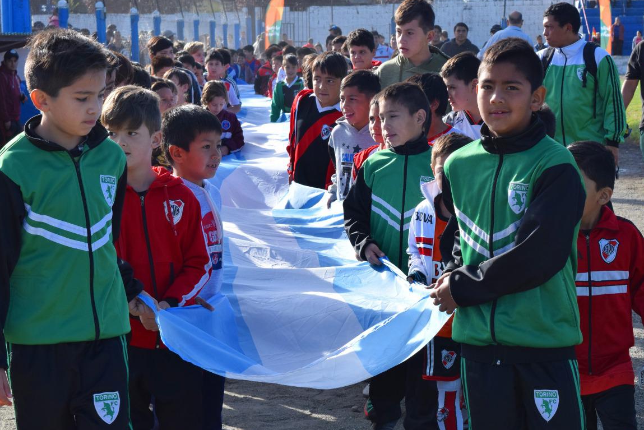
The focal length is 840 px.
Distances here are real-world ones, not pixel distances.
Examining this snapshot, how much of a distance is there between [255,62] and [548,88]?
1745 centimetres

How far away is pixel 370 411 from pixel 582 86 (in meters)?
3.54

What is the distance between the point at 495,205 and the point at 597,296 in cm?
101

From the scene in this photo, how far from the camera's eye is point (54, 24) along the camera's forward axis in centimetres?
2292

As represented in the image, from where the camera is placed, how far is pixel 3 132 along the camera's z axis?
45.0 feet

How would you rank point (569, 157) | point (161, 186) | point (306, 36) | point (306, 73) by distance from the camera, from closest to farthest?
point (569, 157) < point (161, 186) < point (306, 73) < point (306, 36)

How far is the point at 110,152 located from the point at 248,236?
2.46m

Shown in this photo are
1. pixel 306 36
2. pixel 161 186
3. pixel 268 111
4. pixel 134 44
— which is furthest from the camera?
pixel 306 36

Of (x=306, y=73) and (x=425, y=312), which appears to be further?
(x=306, y=73)

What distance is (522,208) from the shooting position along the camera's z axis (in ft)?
9.37

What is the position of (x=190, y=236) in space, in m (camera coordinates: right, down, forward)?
(-0.57, 0.09, 3.67)

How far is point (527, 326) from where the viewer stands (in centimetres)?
286

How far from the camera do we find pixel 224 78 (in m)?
11.6

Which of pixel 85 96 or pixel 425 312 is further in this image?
pixel 425 312

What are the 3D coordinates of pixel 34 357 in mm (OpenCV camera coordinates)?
(-969, 480, 2855)

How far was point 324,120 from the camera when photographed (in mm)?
6455

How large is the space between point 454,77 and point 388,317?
1.83 meters

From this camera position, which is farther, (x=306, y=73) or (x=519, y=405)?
(x=306, y=73)

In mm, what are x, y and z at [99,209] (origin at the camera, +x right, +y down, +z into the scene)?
(-774, -20, 2939)

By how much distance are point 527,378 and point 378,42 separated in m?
18.9

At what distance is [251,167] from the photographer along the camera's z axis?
787cm

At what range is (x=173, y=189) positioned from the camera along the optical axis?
3.64 meters

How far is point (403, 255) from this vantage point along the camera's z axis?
14.1ft
